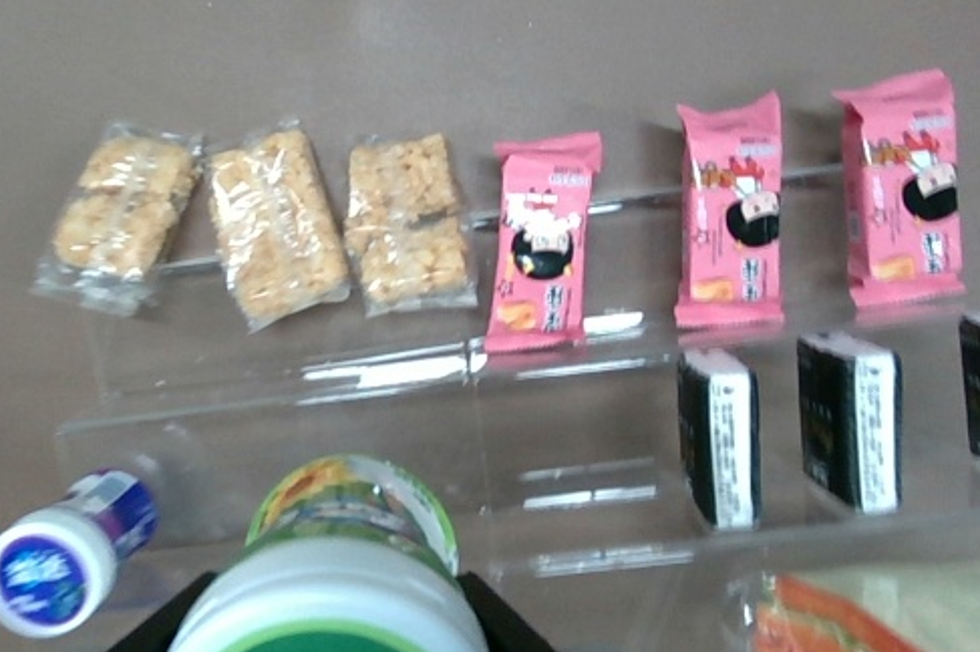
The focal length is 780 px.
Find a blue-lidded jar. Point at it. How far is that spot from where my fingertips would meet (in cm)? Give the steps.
Where the fingertips would meet: pixel (348, 589), depth ≈ 15.5 cm
Blue-lidded jar: pixel (51, 568), depth ≈ 34.9 cm
Forward = object depth - fingertip depth = 34.9 - 15.5 = 19.4 cm
Right of the fingertips ≈ -14.7 cm
Down from the fingertips ≈ 5.8 cm
Distance = √(forward² + right² + down²) = √(19.4² + (-14.7)² + 5.8²) = 25.0 cm
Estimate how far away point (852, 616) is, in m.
0.309
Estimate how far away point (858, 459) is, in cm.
35.1
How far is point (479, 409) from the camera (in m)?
0.499
